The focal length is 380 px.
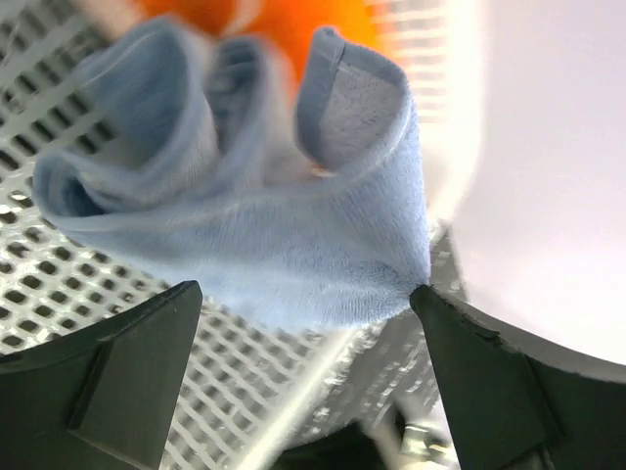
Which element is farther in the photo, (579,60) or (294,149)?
(579,60)

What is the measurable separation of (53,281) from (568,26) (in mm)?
321

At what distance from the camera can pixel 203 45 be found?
0.531ft

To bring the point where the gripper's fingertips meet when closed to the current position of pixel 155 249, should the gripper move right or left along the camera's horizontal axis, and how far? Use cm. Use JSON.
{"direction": "left", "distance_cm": 5.8}

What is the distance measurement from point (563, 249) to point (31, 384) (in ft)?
1.560

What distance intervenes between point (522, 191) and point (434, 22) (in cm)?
23.5

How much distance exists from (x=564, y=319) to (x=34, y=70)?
2.206ft

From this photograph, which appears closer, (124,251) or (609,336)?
(124,251)

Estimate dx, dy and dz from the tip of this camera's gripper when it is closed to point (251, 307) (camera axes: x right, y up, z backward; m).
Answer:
(-0.025, -0.010, -0.012)

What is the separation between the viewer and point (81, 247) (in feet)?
0.660

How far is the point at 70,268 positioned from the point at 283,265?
5.28 inches

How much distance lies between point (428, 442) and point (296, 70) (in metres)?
0.379

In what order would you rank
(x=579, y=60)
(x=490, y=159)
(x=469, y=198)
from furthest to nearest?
1. (x=469, y=198)
2. (x=490, y=159)
3. (x=579, y=60)

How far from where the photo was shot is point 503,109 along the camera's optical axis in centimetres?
30.4

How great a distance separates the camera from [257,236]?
5.30 inches

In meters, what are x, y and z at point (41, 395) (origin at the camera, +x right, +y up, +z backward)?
(-0.045, -0.026, -0.062)

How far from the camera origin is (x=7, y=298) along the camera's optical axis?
0.609ft

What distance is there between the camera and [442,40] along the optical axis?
21.0 cm

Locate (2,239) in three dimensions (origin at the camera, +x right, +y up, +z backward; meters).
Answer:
(-0.145, 0.000, -0.175)

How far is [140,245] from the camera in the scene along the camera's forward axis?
14.2 centimetres

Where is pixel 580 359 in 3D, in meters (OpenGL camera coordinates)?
(0.051, -0.023, -0.073)

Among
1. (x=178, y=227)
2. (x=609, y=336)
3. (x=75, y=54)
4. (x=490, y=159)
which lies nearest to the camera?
(x=178, y=227)

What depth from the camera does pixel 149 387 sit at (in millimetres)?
102

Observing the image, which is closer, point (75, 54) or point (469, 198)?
point (75, 54)

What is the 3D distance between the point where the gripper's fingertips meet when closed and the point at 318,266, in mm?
15

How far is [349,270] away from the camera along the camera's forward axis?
5.40 inches

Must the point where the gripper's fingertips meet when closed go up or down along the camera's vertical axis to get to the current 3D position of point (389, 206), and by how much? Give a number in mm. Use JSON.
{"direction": "up", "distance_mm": 30}
